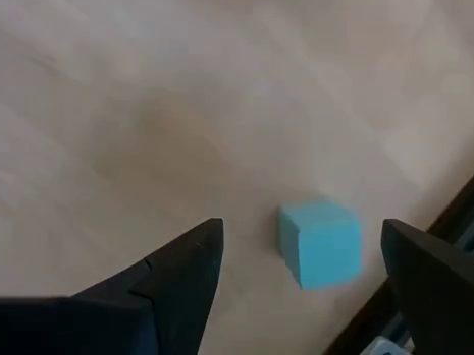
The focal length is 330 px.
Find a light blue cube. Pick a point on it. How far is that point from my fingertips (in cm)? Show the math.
Where the fingertips would meet: pixel (303, 230), depth ~ 10.9 cm
Light blue cube: pixel (320, 238), depth ~ 14.1 cm
Forward = object depth - fingertip depth = 14.1 - 10.9 = 3.2 cm
Right of the fingertips ~ 1.1 cm
Down from the fingertips ~ 0.9 cm
Total distance = sqrt(forward**2 + right**2 + down**2) = sqrt(3.2**2 + 1.1**2 + 0.9**2) = 3.5 cm
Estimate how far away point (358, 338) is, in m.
0.184
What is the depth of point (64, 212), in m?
0.142
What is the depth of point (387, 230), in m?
0.100
